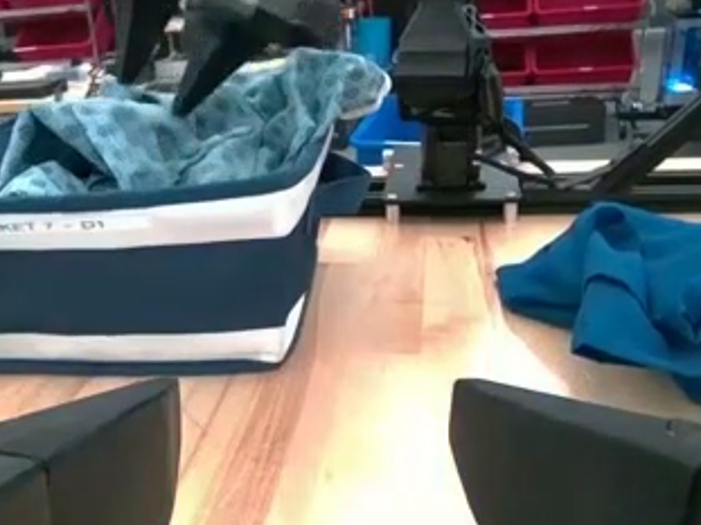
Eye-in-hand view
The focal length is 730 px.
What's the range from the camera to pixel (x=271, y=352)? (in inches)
17.9 inches

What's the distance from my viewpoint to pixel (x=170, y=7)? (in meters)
0.445 meters

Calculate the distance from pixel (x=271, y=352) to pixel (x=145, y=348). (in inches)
3.2 inches

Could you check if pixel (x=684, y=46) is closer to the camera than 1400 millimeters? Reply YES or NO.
NO

